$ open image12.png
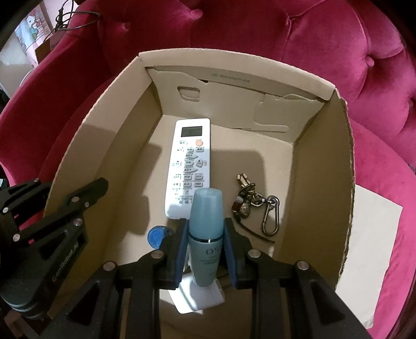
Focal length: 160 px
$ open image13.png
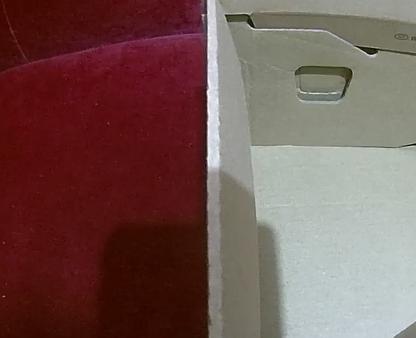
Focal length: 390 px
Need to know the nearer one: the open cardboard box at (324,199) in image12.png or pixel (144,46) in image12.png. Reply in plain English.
Between pixel (144,46) in image12.png and the open cardboard box at (324,199) in image12.png, the nearer to the camera turns out to be the open cardboard box at (324,199) in image12.png.
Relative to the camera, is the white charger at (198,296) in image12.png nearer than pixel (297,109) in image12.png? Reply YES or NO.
YES
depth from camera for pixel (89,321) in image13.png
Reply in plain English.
Looking through the camera, pixel (89,321) in image13.png is about 179 millimetres away.
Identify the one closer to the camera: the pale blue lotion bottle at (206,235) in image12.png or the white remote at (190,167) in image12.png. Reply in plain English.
Depth-wise, of the pale blue lotion bottle at (206,235) in image12.png and the white remote at (190,167) in image12.png, the nearer is the pale blue lotion bottle.
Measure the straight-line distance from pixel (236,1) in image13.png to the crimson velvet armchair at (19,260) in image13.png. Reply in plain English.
Pixel (236,1) in image13.png and the crimson velvet armchair at (19,260) in image13.png sit about 181 millimetres from each other.
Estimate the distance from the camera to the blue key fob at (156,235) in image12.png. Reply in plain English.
The blue key fob at (156,235) in image12.png appears at a camera distance of 165 millimetres.
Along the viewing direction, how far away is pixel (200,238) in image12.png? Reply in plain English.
From the lens, pixel (200,238) in image12.png is about 101 millimetres away.
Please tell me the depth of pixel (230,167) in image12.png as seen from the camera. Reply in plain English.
The photo places pixel (230,167) in image12.png at a depth of 198 millimetres.
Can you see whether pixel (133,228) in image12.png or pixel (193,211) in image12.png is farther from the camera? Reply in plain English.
Of the two, pixel (133,228) in image12.png and pixel (193,211) in image12.png, the farther is pixel (133,228) in image12.png.
